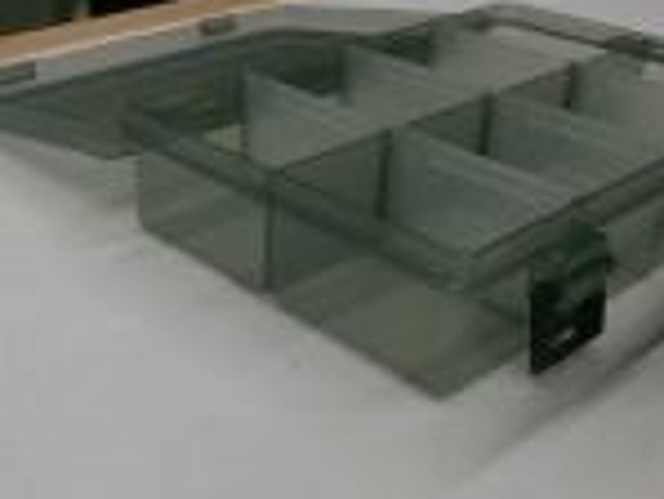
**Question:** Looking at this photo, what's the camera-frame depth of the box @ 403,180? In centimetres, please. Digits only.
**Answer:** 28.7

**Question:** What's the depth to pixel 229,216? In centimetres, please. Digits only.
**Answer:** 27.8

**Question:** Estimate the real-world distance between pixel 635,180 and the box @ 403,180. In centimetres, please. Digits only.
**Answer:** 6.3

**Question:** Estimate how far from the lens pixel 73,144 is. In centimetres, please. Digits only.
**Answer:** 32.9

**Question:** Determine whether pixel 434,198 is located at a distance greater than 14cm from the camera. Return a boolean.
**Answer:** true

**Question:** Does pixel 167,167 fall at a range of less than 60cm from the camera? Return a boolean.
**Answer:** true

